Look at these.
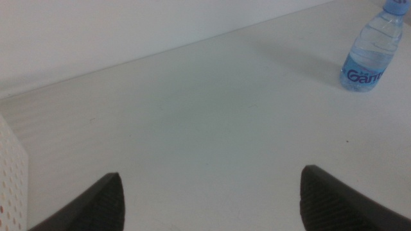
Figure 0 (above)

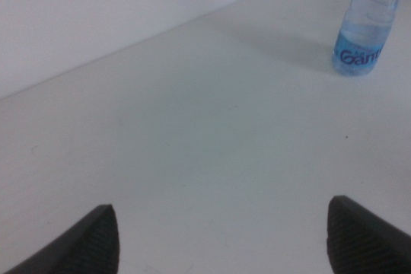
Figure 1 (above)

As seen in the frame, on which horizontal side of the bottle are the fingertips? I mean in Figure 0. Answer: Left
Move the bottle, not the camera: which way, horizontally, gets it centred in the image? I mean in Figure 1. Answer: Left
